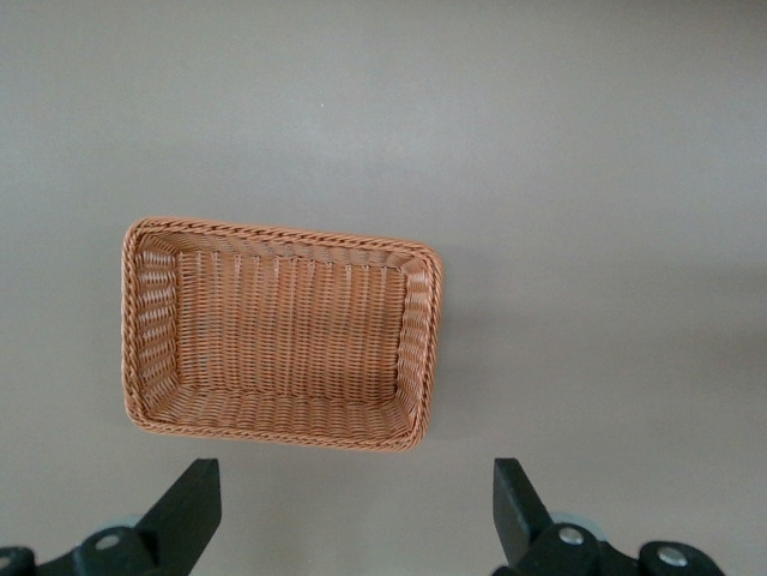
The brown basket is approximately 23.7 cm in width.
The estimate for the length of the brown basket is 34.0 cm.
